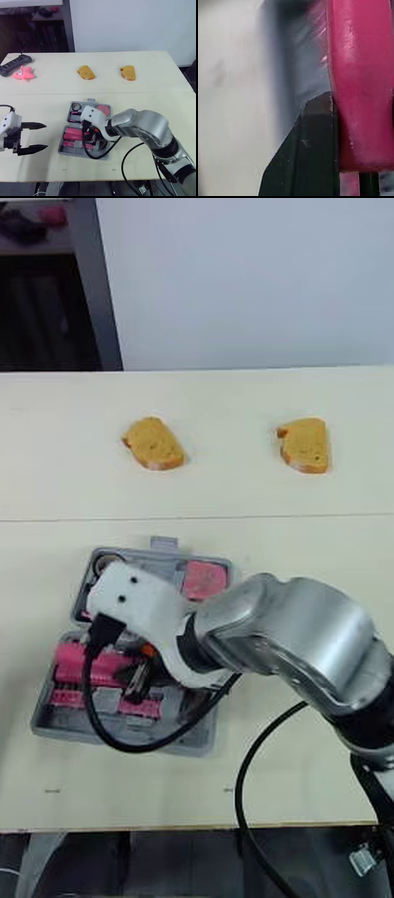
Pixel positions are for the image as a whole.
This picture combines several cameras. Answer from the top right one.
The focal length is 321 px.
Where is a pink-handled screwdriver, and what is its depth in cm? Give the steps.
Location: (354, 18)
Endpoints: (332, 92), (393, 88)
Span in pixels = √((393 - 332)² + (92 - 88)²) = 61 px
Physical span ≈ 1.8 cm
Distance = focal length · physical span / span in pixels = 321 · 1.8 / 61 = 9.5 cm
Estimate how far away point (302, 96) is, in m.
0.202
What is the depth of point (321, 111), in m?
0.080
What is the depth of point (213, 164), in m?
0.220
